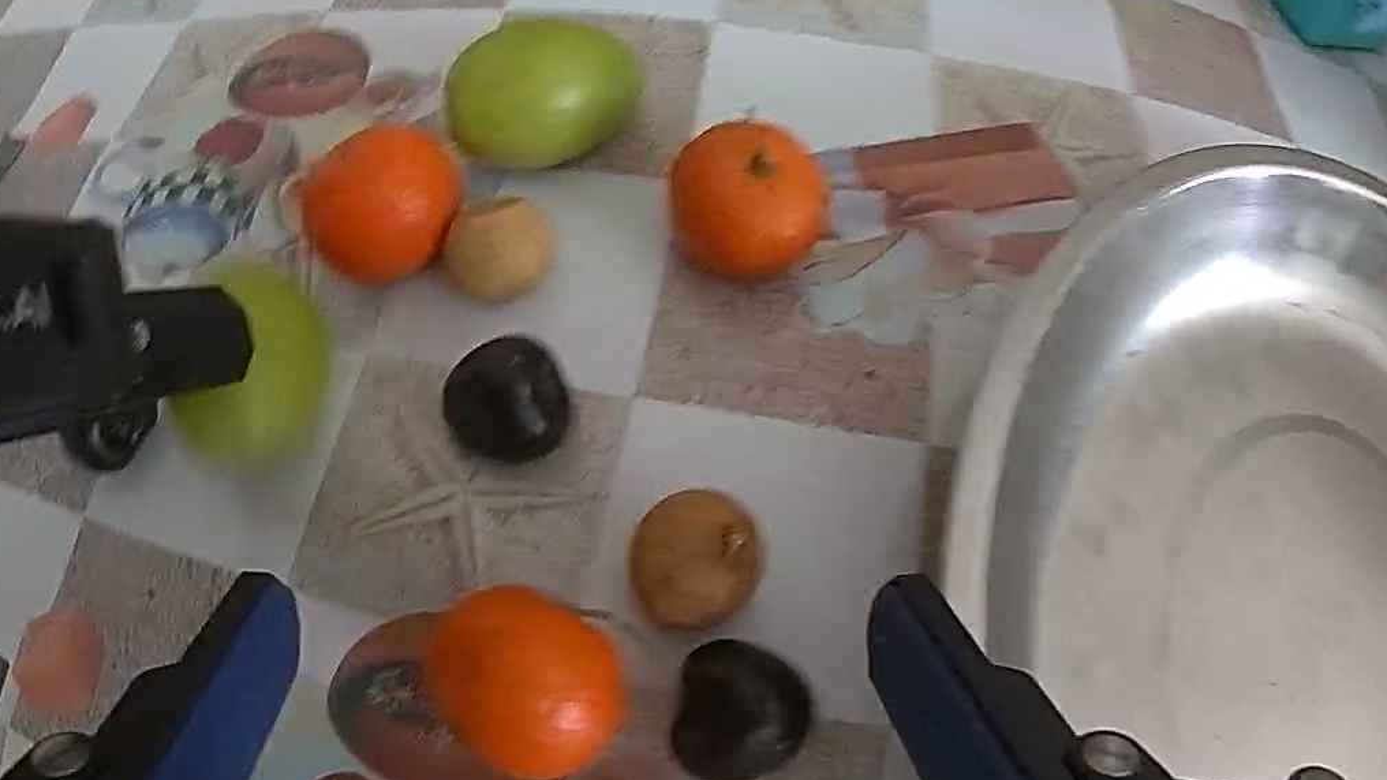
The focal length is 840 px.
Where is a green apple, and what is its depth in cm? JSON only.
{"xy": [538, 89], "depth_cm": 19.5}
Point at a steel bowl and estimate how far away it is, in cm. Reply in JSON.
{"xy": [1274, 484], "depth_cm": 15.1}
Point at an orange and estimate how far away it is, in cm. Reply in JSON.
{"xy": [515, 670], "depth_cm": 13.2}
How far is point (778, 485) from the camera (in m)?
0.17
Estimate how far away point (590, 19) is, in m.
0.24
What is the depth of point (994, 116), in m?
0.21
